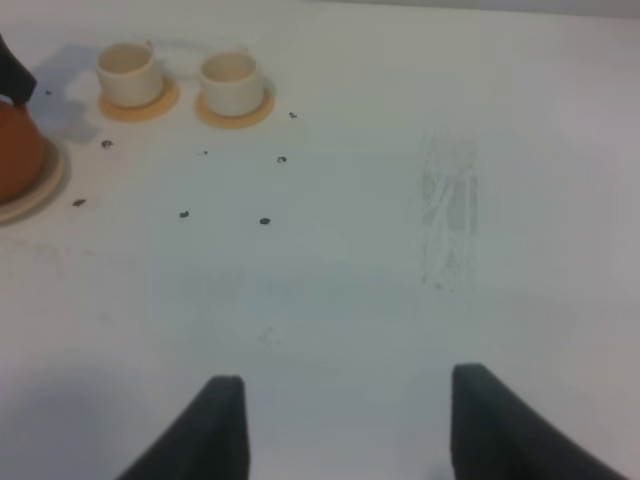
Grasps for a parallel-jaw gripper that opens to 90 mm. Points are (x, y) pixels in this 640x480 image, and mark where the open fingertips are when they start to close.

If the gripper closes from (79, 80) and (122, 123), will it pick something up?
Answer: No

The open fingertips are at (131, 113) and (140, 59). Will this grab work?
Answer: Yes

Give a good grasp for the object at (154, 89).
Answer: [[86, 91], [178, 76]]

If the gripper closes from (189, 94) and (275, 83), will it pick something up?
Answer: Yes

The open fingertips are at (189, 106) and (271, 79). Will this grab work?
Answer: Yes

